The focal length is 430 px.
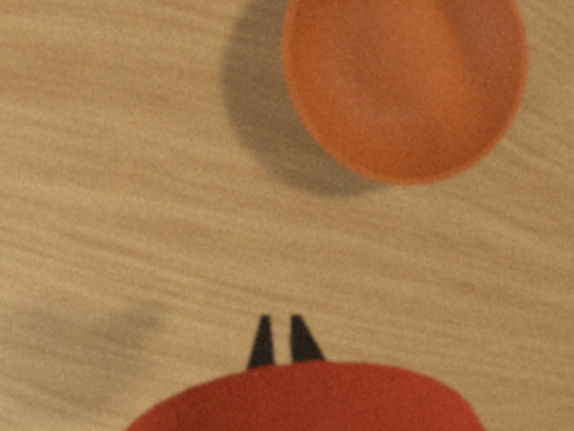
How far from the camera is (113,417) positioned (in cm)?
22.8

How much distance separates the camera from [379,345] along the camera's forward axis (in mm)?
222

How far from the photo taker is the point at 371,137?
0.168 m

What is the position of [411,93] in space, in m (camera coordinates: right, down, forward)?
(0.053, -0.051, 0.169)

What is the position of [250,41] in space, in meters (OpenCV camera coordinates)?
(-0.013, -0.069, 0.159)

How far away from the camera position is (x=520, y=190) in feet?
0.643

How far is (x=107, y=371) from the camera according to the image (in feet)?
0.699

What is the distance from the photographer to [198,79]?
0.163m

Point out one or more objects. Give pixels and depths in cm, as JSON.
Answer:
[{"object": "bowl", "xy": [403, 53], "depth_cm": 16.3}]

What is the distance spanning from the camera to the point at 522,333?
0.233 meters

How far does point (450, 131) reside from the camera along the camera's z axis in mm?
169
